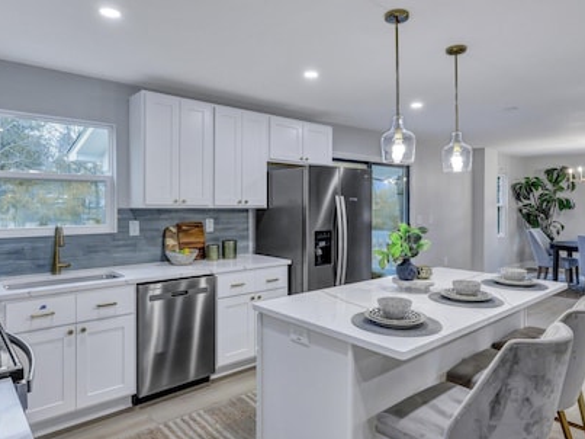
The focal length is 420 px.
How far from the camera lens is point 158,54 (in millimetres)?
2745

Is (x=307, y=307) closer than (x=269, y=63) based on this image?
Yes

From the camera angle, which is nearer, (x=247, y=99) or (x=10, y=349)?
(x=10, y=349)

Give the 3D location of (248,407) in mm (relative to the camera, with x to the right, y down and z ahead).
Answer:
(-307, 1307, 2950)

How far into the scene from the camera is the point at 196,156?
350cm

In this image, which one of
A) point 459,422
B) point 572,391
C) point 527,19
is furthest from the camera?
point 527,19

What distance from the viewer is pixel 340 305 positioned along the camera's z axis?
2083 millimetres

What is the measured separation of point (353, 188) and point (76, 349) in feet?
8.98

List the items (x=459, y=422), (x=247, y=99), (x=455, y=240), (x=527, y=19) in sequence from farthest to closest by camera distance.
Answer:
(x=455, y=240) → (x=247, y=99) → (x=527, y=19) → (x=459, y=422)

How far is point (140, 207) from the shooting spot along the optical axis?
3295mm

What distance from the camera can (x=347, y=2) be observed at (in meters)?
2.07

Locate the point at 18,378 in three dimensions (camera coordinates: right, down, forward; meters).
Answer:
(-0.86, 0.50, 1.31)

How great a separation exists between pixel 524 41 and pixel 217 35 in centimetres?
190

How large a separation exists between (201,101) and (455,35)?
7.41ft

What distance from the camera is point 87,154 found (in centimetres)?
327

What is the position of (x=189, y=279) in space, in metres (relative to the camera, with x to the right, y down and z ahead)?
(-0.78, 0.45, 3.13)

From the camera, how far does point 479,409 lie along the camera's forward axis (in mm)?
1364

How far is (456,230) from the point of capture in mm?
7024

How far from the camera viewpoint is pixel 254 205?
3.95 m

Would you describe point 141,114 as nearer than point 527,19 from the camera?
No

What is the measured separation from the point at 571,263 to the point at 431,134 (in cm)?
316

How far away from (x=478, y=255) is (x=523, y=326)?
4639 mm

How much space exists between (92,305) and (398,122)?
221 cm
